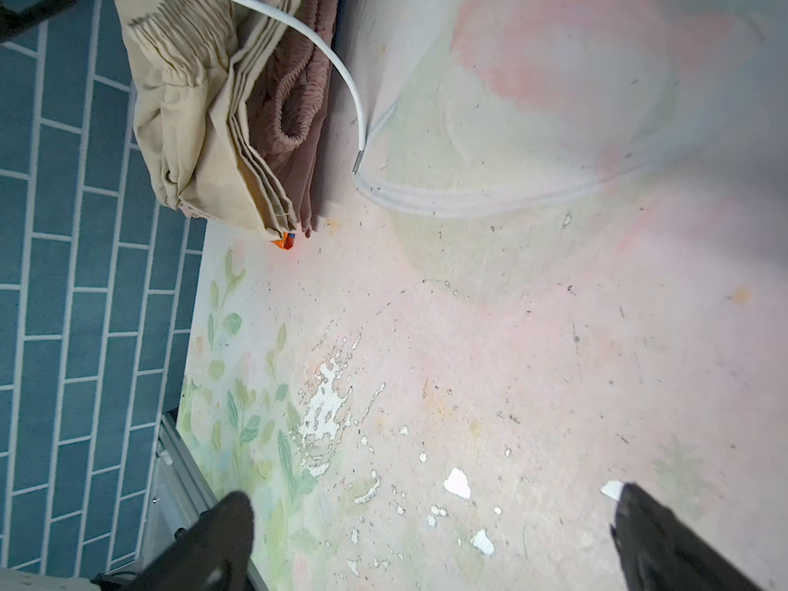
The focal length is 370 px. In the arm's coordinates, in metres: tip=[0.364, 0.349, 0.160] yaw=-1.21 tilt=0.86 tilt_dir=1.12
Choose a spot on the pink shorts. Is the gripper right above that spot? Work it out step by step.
Pink shorts: pixel (301, 94)
Going straight down, the gripper lands at: (583, 414)
Error right in the picture ≈ -0.200 m
Error up in the picture ≈ 0.230 m
Picture right, in the arm's axes = (cos(yaw), sin(yaw)) = (cos(-1.21), sin(-1.21)) = (0.353, -0.936)
Picture up, in the arm's axes = (-sin(yaw), cos(yaw)) = (0.936, 0.353)
Move = error right * picture right + error up * picture up = -0.200 * (0.353, -0.936) + 0.230 * (0.936, 0.353) = (0.145, 0.268) m
New position = tip + move = (0.364, 0.349) + (0.145, 0.268) = (0.509, 0.617) m
Length of the move = sqrt(0.145^2 + 0.268^2) = 0.305 m
Lined up (within 0.02 m)? 0.305 >= 0.02, so no
